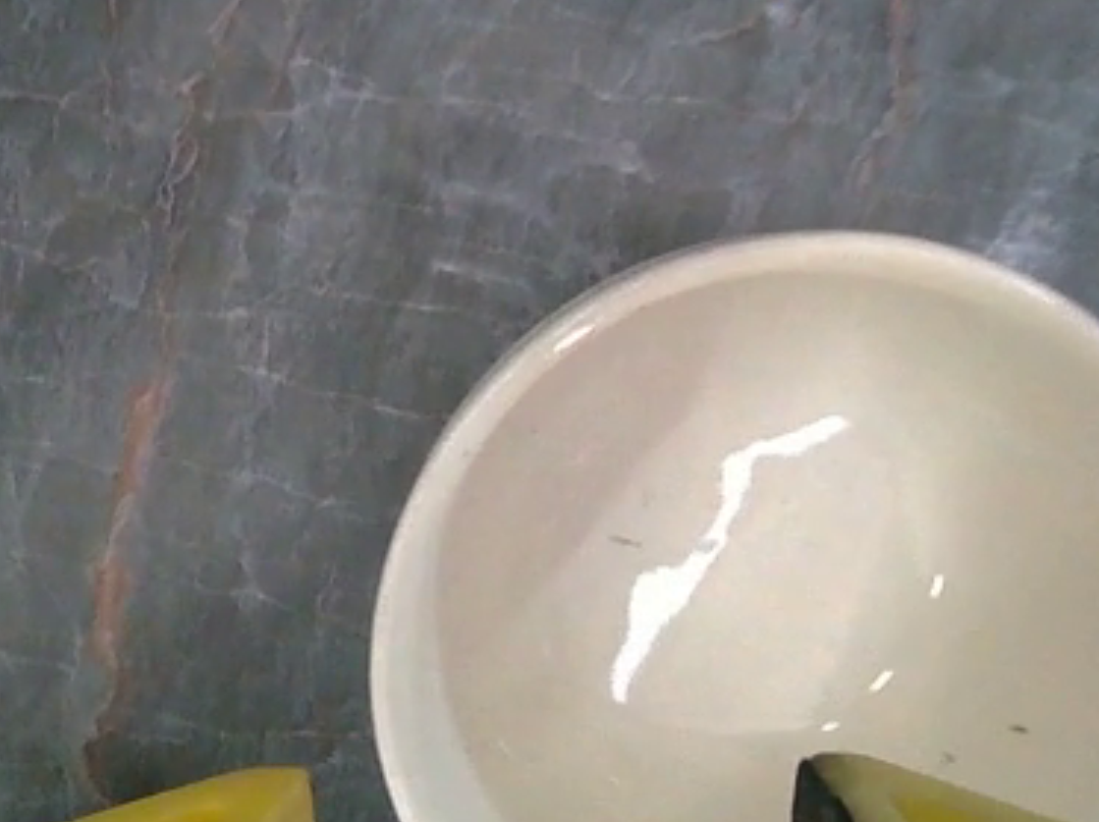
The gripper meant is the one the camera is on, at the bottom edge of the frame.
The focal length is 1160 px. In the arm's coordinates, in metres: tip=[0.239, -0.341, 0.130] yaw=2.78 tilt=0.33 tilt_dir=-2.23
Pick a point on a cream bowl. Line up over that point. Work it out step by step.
Cream bowl: at (814, 623)
Where the gripper would land: (496, 530)
Offset right in the picture ≈ 0.053 m
Offset up in the picture ≈ -0.019 m
Picture right, in the arm's axes = (cos(yaw), sin(yaw)) = (cos(2.78), sin(2.78)) = (-0.935, 0.354)
Picture up, in the arm's axes = (-sin(yaw), cos(yaw)) = (-0.354, -0.935)
Move = offset right * picture right + offset up * picture up = 0.053 * (-0.935, 0.354) + (-0.019) * (-0.354, -0.935) = (-0.043, 0.037) m
New position = tip + move = (0.239, -0.341) + (-0.043, 0.037) = (0.196, -0.304) m
Distance to move = sqrt((-0.043)^2 + 0.037^2) = 0.057 m
Lined up before moving (within 0.02 m)? 0.057 >= 0.02, so no
